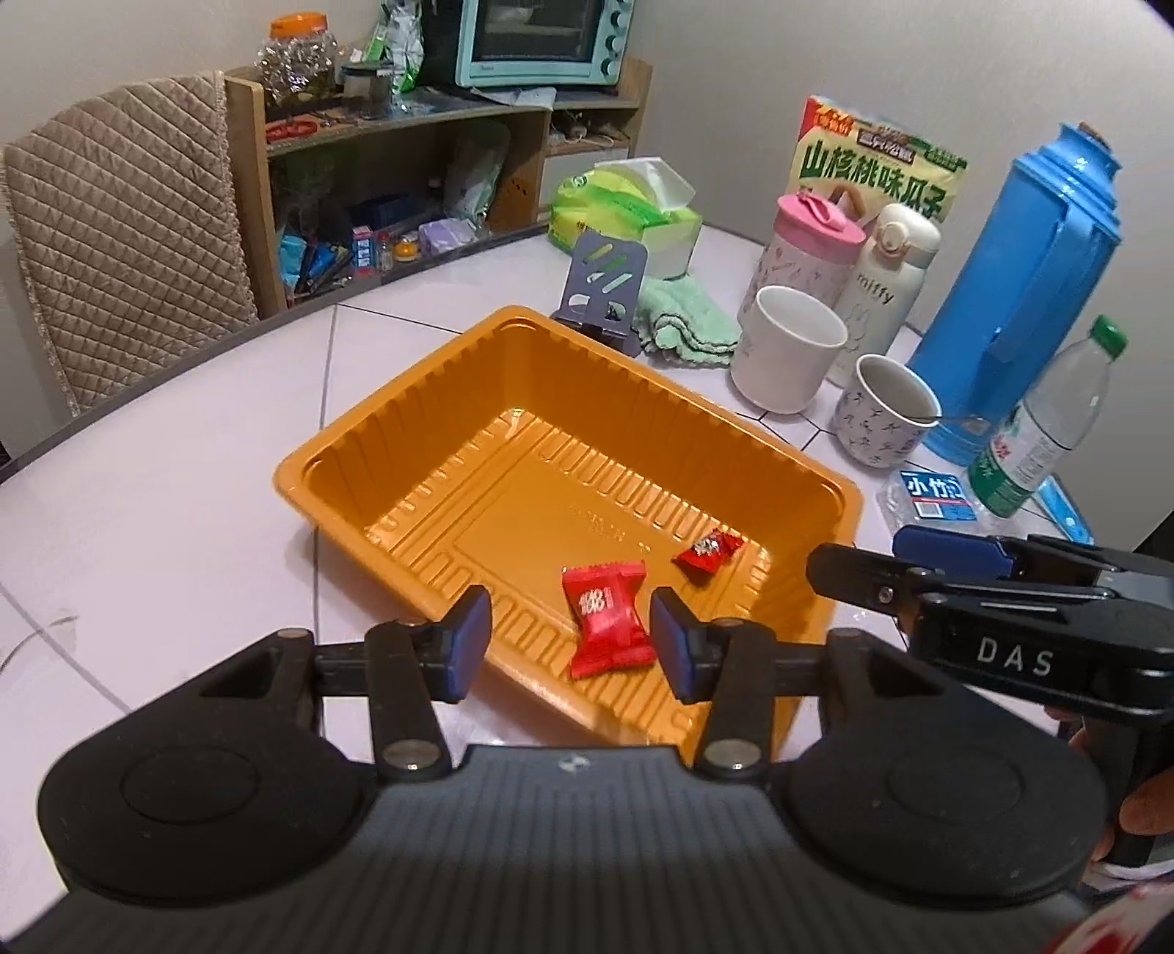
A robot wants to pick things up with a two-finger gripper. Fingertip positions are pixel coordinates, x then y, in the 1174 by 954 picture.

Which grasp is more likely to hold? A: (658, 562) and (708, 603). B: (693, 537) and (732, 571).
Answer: B

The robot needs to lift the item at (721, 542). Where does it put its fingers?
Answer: [[685, 533], [734, 578]]

